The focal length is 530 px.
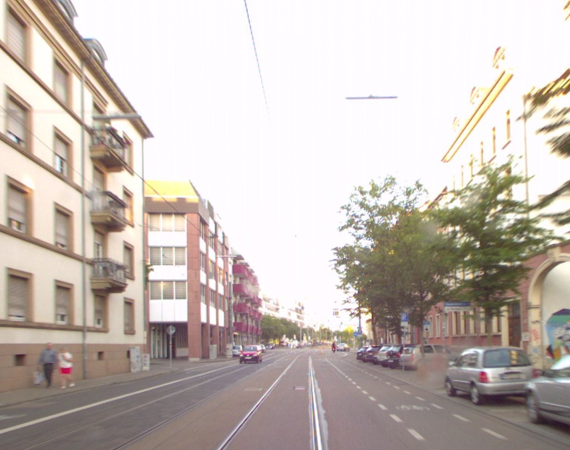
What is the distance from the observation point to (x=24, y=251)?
65.9ft

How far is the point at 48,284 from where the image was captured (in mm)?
21583

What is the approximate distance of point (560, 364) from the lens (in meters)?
8.62

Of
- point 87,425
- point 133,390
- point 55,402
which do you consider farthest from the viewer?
point 133,390

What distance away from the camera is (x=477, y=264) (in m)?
16.5

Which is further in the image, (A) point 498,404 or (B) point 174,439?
(A) point 498,404

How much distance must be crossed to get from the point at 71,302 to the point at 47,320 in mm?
2345

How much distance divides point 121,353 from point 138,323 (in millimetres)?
3542

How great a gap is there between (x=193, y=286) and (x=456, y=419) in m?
44.7

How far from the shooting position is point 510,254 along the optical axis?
1552cm

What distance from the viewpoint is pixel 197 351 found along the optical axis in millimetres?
51387

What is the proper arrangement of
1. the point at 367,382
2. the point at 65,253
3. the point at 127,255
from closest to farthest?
the point at 367,382 < the point at 65,253 < the point at 127,255

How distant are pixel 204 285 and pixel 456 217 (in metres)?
43.1

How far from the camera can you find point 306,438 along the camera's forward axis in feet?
26.1

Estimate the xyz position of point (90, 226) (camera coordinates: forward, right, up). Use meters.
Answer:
(26.42, -9.34, -0.22)

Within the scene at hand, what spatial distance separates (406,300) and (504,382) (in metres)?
14.6

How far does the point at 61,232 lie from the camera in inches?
936

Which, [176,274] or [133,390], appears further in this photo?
[176,274]

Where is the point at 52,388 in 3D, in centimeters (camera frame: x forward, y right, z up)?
(1959, -883, -612)

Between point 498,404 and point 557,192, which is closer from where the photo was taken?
point 557,192

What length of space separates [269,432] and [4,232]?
14340mm

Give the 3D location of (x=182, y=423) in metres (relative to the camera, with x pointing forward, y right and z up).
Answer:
(9.97, -2.03, -3.85)

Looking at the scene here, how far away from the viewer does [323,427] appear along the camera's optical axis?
892cm
